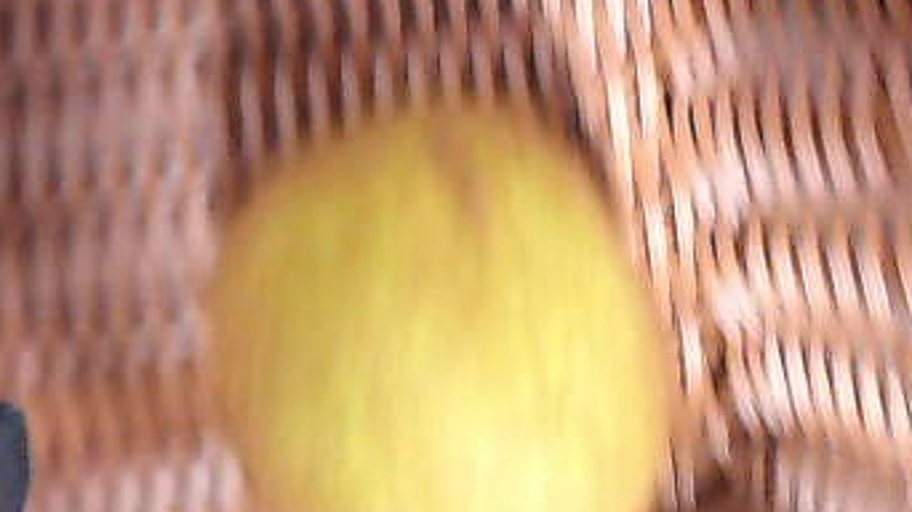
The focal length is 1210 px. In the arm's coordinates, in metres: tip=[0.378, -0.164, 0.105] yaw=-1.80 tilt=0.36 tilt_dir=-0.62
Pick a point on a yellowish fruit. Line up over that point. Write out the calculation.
Yellowish fruit: at (441, 382)
Going straight down, the gripper lands at: (463, 380)
Error right in the picture ≈ -0.003 m
Error up in the picture ≈ 0.000 m
Picture right, in the arm's axes = (cos(yaw), sin(yaw)) = (cos(-1.80), sin(-1.80)) = (-0.227, -0.974)
Picture up, in the arm's axes = (-sin(yaw), cos(yaw)) = (0.974, -0.227)
Move = error right × picture right + error up × picture up = -0.003 × (-0.227, -0.974) + 0.000 × (0.974, -0.227) = (0.001, 0.003) m
Goal = tip + move = (0.378, -0.164) + (0.001, 0.003) = (0.379, -0.161) m
Length of the move = √(0.001² + 0.003²) = 0.003 m
Lined up before moving (within 0.02 m)? 0.003 < 0.02, so yes
